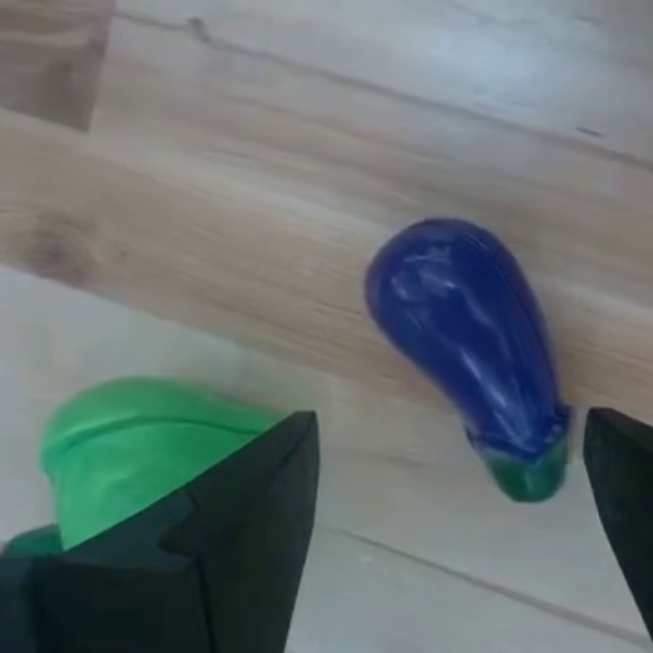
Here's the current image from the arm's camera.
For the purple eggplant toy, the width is 3 cm.
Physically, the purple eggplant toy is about 6 cm in length.
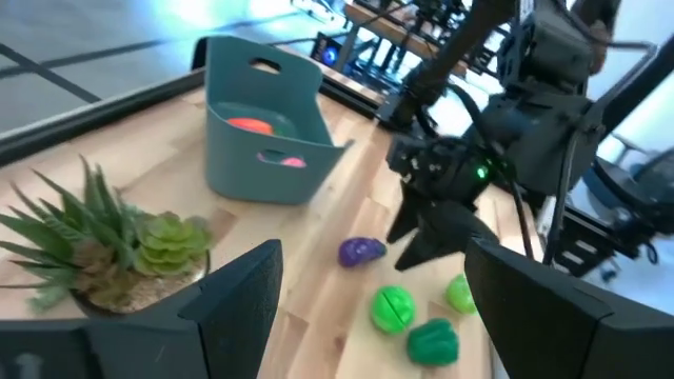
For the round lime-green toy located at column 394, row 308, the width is 5 cm.
